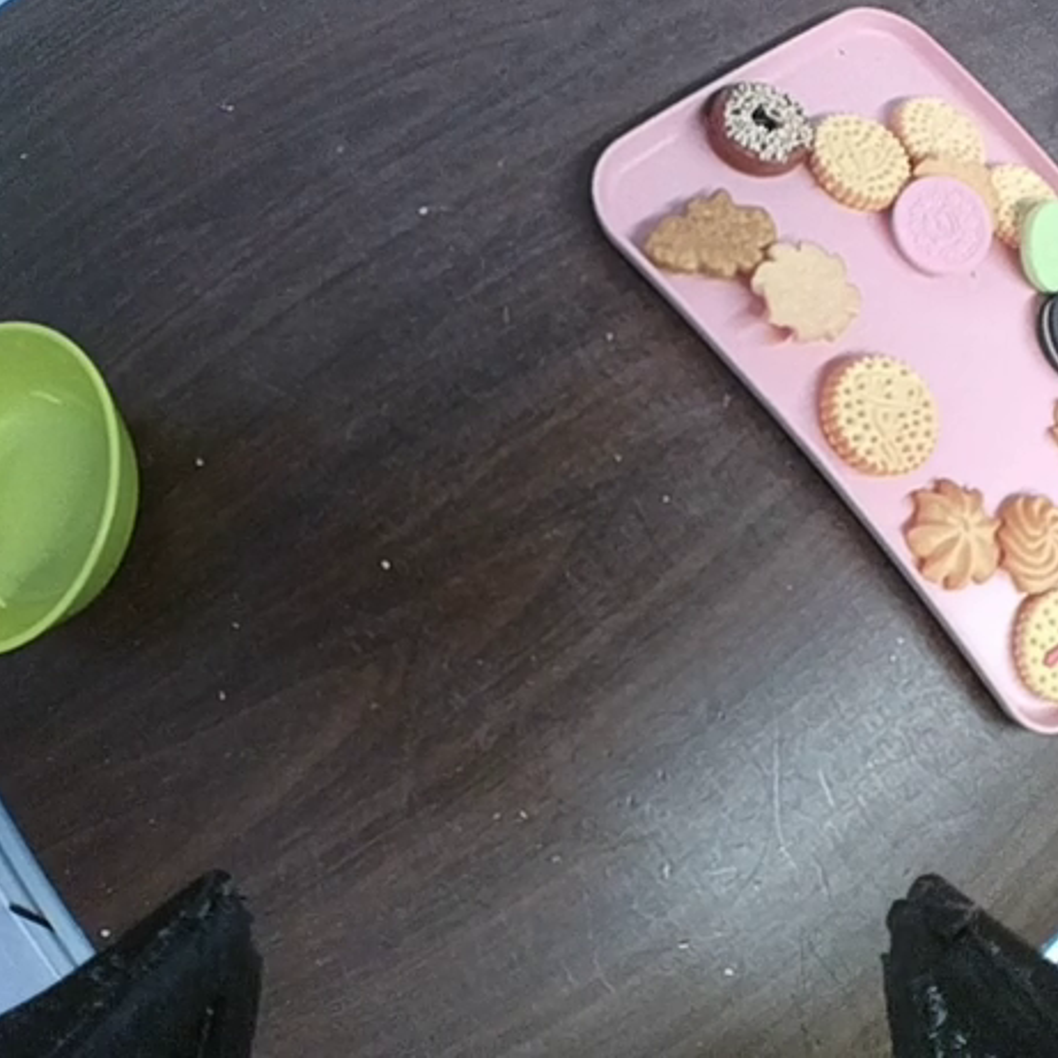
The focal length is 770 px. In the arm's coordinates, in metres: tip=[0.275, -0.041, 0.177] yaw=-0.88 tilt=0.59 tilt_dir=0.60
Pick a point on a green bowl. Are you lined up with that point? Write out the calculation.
Green bowl: at (5, 460)
Where the gripper would land: (541, 763)
Offset right in the picture ≈ -0.210 m
Offset up in the picture ≈ 0.102 m
Picture right, in the arm's axes = (cos(yaw), sin(yaw)) = (cos(-0.88), sin(-0.88)) = (0.637, -0.771)
Picture up, in the arm's axes = (-sin(yaw), cos(yaw)) = (0.771, 0.637)
Move = offset right · picture right + offset up · picture up = -0.210 · (0.637, -0.771) + 0.102 · (0.771, 0.637) = (-0.055, 0.227) m
Target = tip + move = (0.275, -0.041) + (-0.055, 0.227) = (0.220, 0.186) m
Distance to move = √((-0.055)² + 0.227²) = 0.234 m
Lined up (within 0.02 m)? 0.234 ≥ 0.02, so no
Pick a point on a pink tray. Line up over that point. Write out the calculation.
Pink tray: at (965, 329)
Where the gripper would land: (541, 763)
Offset right in the picture ≈ 0.179 m
Offset up in the picture ≈ 0.171 m
Picture right, in the arm's axes = (cos(yaw), sin(yaw)) = (cos(-0.88), sin(-0.88)) = (0.637, -0.771)
Picture up, in the arm's axes = (-sin(yaw), cos(yaw)) = (0.771, 0.637)
Move = offset right · picture right + offset up · picture up = 0.179 · (0.637, -0.771) + 0.171 · (0.771, 0.637) = (0.246, -0.029) m
Target = tip + move = (0.275, -0.041) + (0.246, -0.029) = (0.521, -0.070) m
Distance to move = √(0.246² + (-0.029)²) = 0.248 m
Lined up before the move (within 0.02 m)? 0.248 ≥ 0.02, so no
